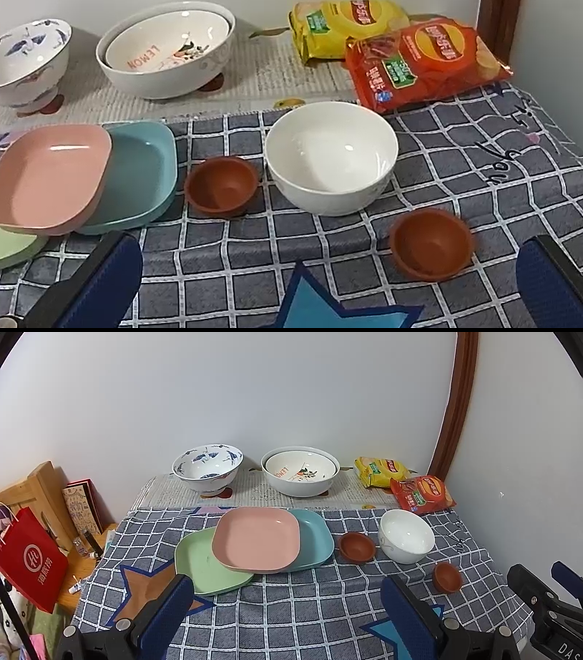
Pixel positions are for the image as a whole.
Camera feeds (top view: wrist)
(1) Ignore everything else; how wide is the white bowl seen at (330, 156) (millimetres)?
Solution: 119 mm
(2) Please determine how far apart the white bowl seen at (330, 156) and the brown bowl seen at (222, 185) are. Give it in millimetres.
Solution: 112 mm
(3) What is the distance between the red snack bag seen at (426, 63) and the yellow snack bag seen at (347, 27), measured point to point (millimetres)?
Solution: 137 mm
